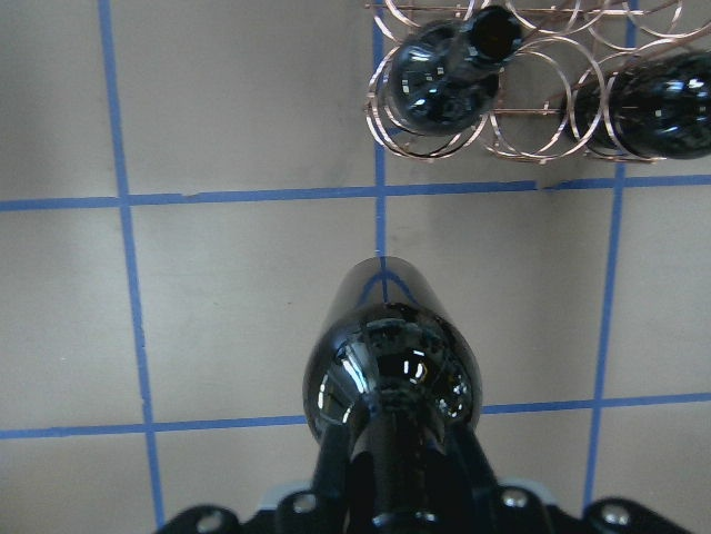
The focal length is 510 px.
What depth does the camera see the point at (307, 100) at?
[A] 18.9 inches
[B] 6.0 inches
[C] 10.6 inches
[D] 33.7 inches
[A] 18.9 inches
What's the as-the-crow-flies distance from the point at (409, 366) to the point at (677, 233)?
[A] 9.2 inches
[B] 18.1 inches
[B] 18.1 inches
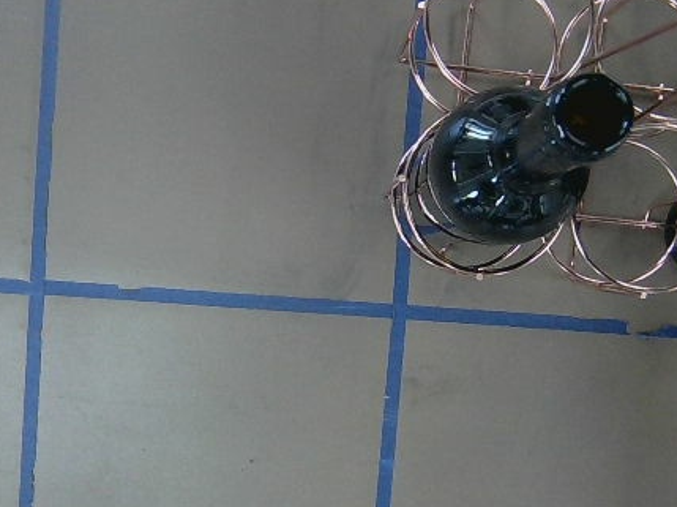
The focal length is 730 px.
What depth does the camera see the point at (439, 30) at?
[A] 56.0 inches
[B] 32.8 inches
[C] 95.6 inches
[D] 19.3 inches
[D] 19.3 inches
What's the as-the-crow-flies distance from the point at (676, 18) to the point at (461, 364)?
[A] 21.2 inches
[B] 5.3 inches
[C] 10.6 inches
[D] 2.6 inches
[C] 10.6 inches
